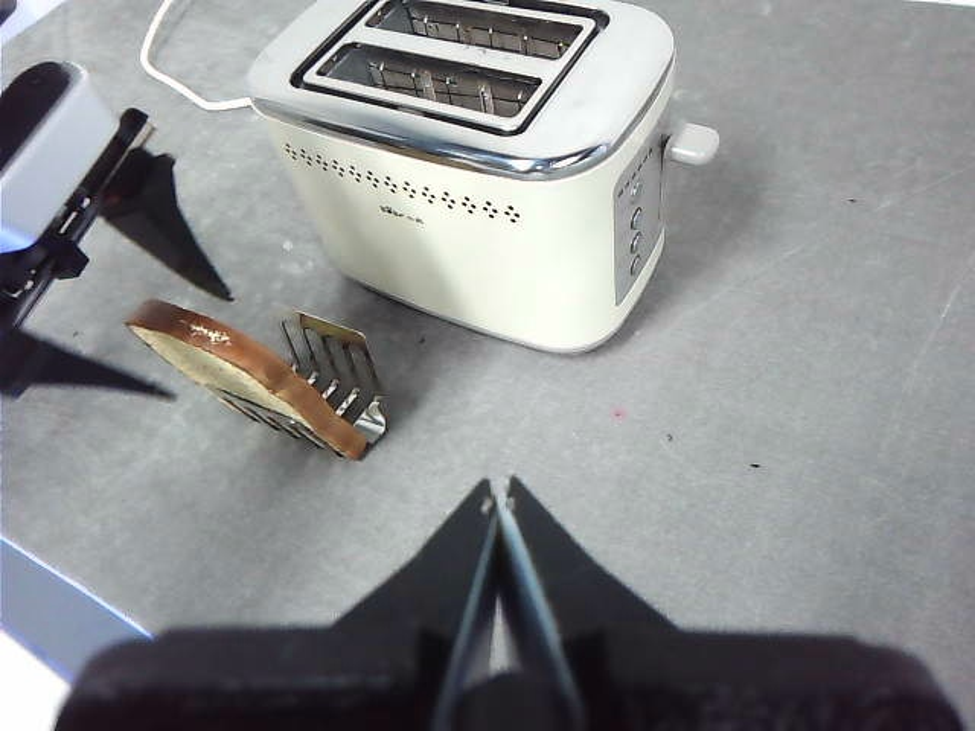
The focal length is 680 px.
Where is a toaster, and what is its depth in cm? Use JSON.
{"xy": [476, 156], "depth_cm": 35.4}
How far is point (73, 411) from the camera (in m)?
0.534
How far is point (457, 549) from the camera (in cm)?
9.9
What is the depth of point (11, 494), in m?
0.500
